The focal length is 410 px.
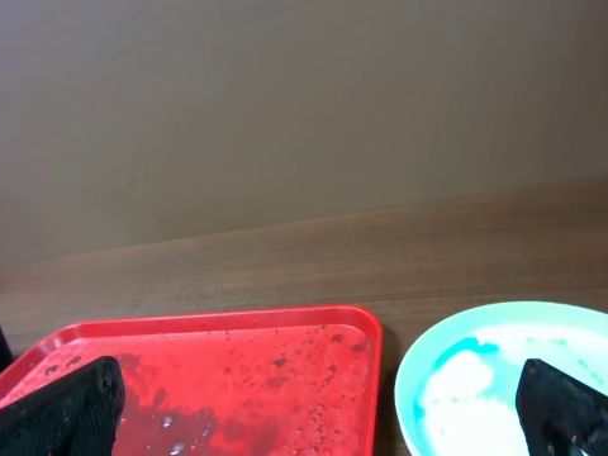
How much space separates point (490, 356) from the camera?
31.6cm

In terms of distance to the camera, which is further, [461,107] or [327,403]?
[461,107]

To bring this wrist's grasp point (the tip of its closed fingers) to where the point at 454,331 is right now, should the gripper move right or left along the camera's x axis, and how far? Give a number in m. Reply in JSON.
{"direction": "right", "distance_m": 0.119}

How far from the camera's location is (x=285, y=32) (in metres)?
0.545

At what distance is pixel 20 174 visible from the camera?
0.734m

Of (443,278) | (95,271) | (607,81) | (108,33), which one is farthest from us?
(95,271)

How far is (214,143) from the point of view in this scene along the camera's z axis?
2.090 ft

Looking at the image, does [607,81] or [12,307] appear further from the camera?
[12,307]

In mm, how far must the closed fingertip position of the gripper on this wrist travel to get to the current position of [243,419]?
263

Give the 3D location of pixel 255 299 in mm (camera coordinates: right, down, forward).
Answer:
(-57, 85, 491)

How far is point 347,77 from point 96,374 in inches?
21.06

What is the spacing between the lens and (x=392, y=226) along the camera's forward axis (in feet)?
1.879

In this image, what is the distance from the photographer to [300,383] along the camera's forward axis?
0.345 m

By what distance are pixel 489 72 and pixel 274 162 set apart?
1.061 feet

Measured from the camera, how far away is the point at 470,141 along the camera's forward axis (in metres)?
0.563

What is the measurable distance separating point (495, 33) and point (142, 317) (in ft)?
1.850

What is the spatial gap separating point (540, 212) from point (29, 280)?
2.673 feet

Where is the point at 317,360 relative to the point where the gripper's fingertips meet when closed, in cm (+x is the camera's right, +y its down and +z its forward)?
(0.8, 8.3, 26.9)

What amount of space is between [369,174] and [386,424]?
39.2cm

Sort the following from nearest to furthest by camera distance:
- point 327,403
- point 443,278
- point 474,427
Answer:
point 474,427
point 327,403
point 443,278

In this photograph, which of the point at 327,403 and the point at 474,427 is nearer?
the point at 474,427

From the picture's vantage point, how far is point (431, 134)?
56.9 cm

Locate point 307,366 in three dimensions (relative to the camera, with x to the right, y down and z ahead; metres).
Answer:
(0.003, 0.121, 0.360)

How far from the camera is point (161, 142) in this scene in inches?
25.71

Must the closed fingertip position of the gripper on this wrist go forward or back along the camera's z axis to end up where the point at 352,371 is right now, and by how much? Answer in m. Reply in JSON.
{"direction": "forward", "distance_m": 0.246}

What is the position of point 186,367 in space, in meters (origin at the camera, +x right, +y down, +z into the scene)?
(-0.113, 0.135, 0.402)

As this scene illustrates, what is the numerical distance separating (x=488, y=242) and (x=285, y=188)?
1.023 ft
